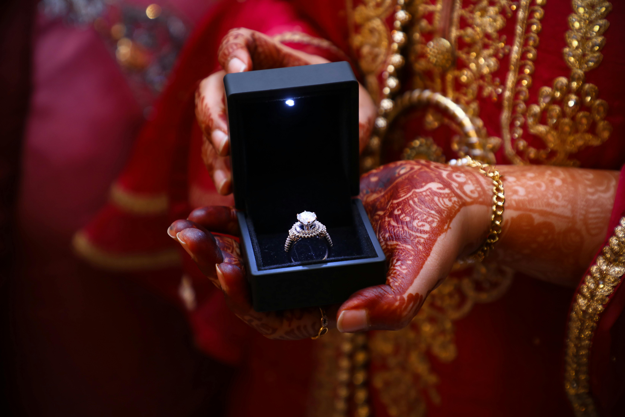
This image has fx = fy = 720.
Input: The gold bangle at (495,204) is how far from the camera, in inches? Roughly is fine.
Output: 14 in.
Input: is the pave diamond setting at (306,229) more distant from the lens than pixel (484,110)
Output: No.
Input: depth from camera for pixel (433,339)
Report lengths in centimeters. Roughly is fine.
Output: 43 cm.
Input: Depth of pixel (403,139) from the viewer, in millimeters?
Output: 434 mm.
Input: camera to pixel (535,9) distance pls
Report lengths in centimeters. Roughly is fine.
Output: 36 cm.
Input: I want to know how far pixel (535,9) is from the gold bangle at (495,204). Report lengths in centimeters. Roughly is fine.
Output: 10 cm.
